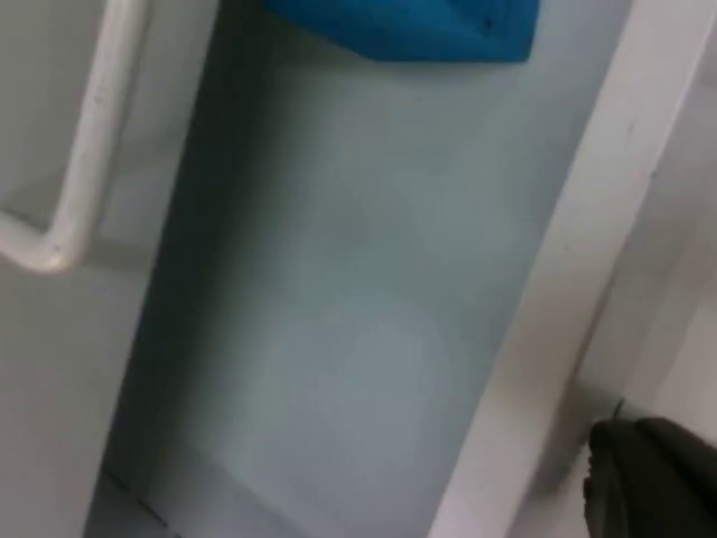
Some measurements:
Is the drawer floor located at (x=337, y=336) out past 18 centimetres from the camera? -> Yes.
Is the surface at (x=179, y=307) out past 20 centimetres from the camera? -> Yes.
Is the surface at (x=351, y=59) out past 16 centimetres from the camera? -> Yes.
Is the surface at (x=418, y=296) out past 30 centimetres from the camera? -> No.
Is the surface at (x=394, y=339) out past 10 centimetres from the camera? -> Yes.
